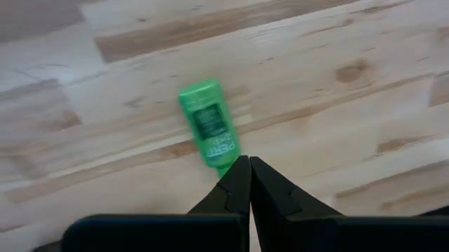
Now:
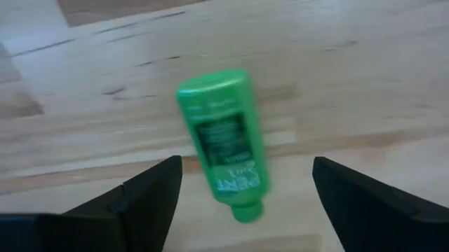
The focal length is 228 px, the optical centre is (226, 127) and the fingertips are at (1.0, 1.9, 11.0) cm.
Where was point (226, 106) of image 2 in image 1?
[209, 100]
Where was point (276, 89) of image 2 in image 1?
[235, 89]
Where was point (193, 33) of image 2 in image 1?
[184, 61]
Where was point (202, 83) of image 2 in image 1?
[192, 88]
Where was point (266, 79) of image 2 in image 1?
[228, 83]
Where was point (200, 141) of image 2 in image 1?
[195, 124]
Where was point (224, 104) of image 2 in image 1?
[207, 99]
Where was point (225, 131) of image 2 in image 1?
[209, 115]
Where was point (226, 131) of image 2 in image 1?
[210, 115]
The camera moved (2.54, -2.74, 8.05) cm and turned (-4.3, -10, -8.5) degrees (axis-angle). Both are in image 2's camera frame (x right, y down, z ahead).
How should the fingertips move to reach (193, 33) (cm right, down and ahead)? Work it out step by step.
Match in image 1: (184, 61)
Lens distortion: small
Without the rotation = (184, 61) rotated by (4.3, 10, 8.5) degrees = (235, 40)
Parallax in x = 235 - 193 = 42 px
Pixels from centre = 235 - 226 = 9 px
Depth = (focal length · move right - pixels from centre · move ahead) / parallax = (228 · 2.54 - 9 · 8.05) / 42 = (579.12 - 72.45) / 42 = 506.67 / 42 = 12.1 cm
Right of the camera = (x - centre x) · depth / focal length = (193 - 226) · 12.1 / 228 = -1.8 cm
Down from the camera = (y - centre y) · depth / focal length = (33 - 127) · 12.1 / 228 = -5.0 cm
Offset = (right, down, depth) - fingertips = (-1.8, -5.0, 12.1) - (1.0, 1.9, 11.0) = (-2.8, -6.9, 1.1) cm
Is that point where the fingertips would close? no
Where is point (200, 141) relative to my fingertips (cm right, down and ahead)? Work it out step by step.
Match in image 1: (195, 124)
Lens distortion: small
Without the rotation = (195, 124) rotated by (4.3, 10, 8.5) degrees = (237, 105)
Parallax in x = 237 - 200 = 37 px
Pixels from centre = 237 - 226 = 11 px
Depth = (focal length · move right - pixels from centre · move ahead) / parallax = (228 · 2.54 - 11 · 8.05) / 37 = (579.12 - 88.55) / 37 = 490.57 / 37 = 13.3 cm
Right of the camera = (x - centre x) · depth / focal length = (200 - 226) · 13.3 / 228 = -1.5 cm
Down from the camera = (y - centre y) · depth / focal length = (141 - 127) · 13.3 / 228 = 0.8 cm
Offset = (right, down, depth) - fingertips = (-1.5, 0.8, 13.3) - (1.0, 1.9, 11.0) = (-2.5, -1.1, 2.3) cm
Is that point where the fingertips would close? no
